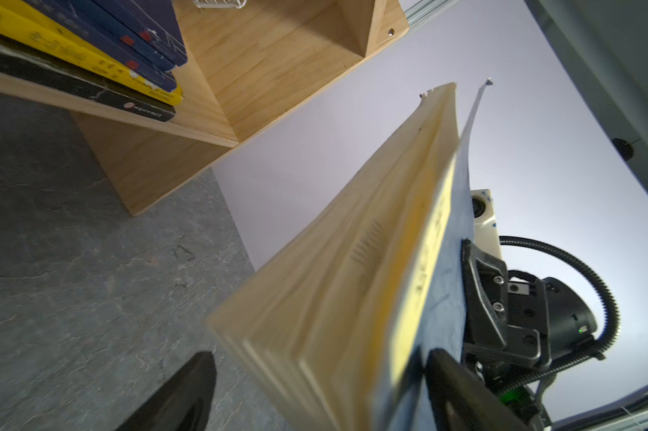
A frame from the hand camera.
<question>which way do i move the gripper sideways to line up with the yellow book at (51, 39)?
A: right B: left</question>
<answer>B: left</answer>
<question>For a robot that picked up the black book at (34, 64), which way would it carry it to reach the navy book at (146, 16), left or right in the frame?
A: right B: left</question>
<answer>A: right</answer>
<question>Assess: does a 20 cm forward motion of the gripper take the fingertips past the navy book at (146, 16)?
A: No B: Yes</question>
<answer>B: Yes</answer>
